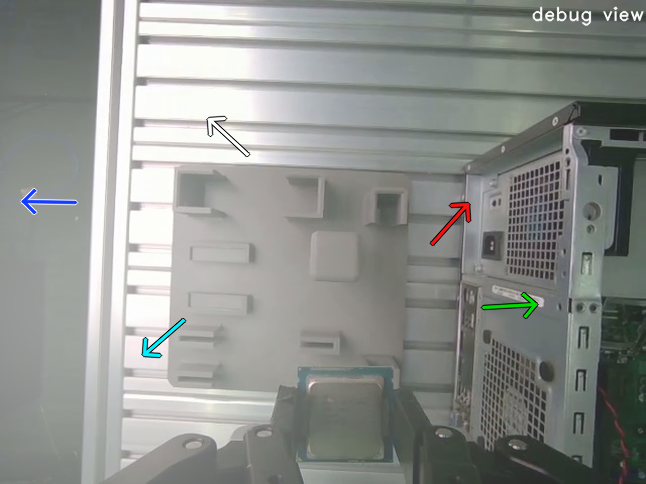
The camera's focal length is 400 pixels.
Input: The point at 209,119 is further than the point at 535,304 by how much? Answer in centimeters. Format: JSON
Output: {"answer_cm": 14.4}
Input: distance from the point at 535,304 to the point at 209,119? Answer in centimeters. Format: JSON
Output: {"answer_cm": 31.6}
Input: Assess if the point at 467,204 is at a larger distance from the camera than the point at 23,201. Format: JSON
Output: {"answer": false}
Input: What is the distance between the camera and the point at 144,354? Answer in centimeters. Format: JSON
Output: {"answer_cm": 38.0}
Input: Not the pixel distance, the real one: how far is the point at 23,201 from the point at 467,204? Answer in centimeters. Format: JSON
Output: {"answer_cm": 137.9}
